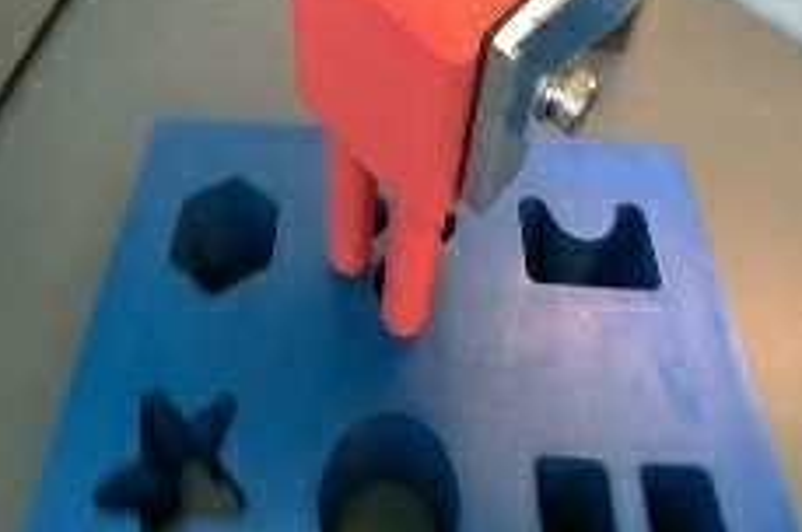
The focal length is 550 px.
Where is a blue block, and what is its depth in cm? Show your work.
Location: (586, 435)
Edges: (75, 385), (751, 385)
Size in the image = 751 − 75 = 676 px
Physical size ≈ 22.7 cm
Distance from the camera = focal length × physical size ÷ size in the image = 550 × 22.7 ÷ 676 = 18.5 cm
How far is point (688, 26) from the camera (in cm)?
36.0
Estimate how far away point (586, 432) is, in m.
0.176
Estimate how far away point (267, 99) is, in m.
0.323
